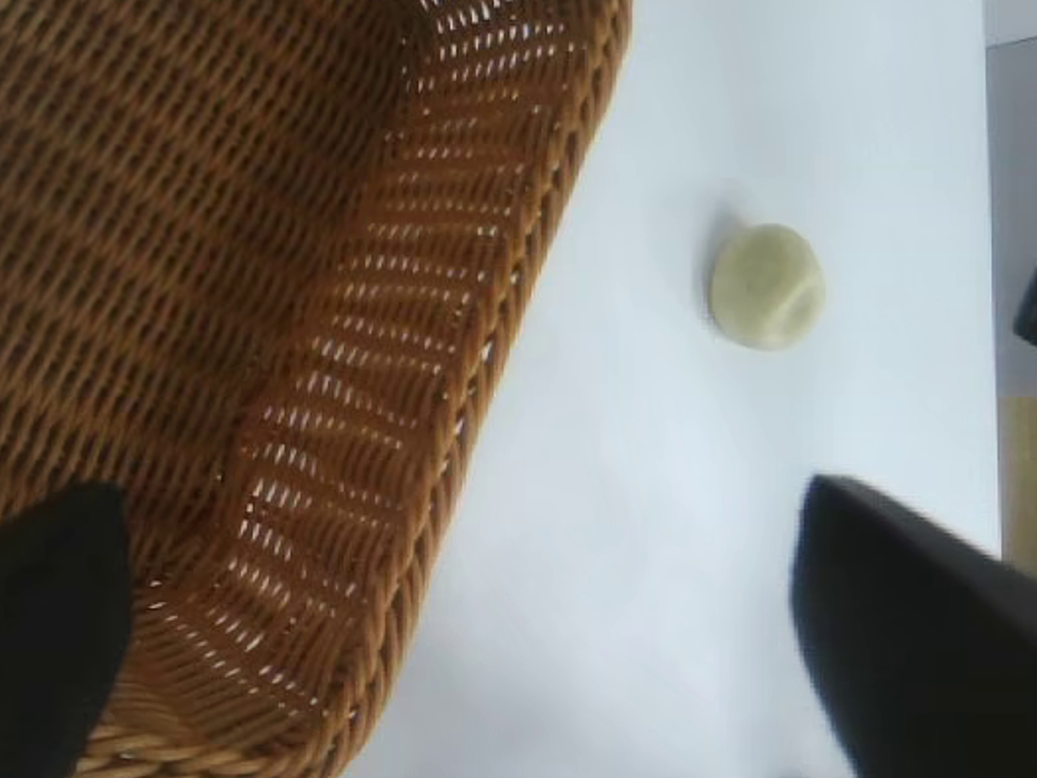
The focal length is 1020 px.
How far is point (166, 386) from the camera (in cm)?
31.2
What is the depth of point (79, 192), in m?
0.295
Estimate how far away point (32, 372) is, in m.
0.286
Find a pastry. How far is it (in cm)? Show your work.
Pixel: (765, 283)
Edges: (767, 226), (767, 348)
Size in pixels = 348 - 226 = 122 px
Physical size ~ 6.1 cm
Depth = focal length * physical size / size in pixels = 1020 * 6.1 / 122 = 51.0 cm
